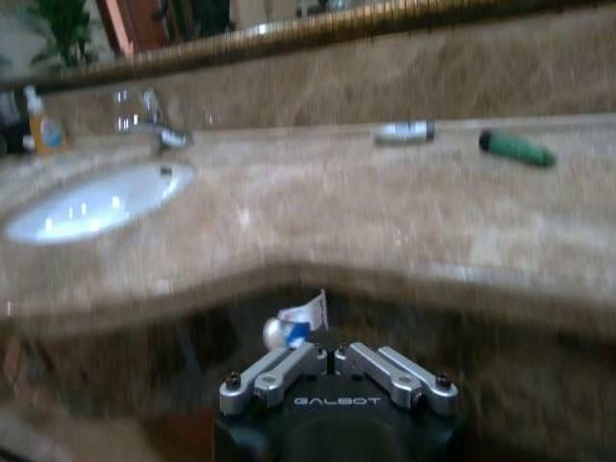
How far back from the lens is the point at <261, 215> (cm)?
46.3 centimeters.
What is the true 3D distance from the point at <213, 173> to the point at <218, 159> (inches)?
2.8 inches.
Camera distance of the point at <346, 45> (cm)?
59.1 centimeters.
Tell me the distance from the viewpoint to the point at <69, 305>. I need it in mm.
377 millimeters.
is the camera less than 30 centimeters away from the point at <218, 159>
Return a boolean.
False
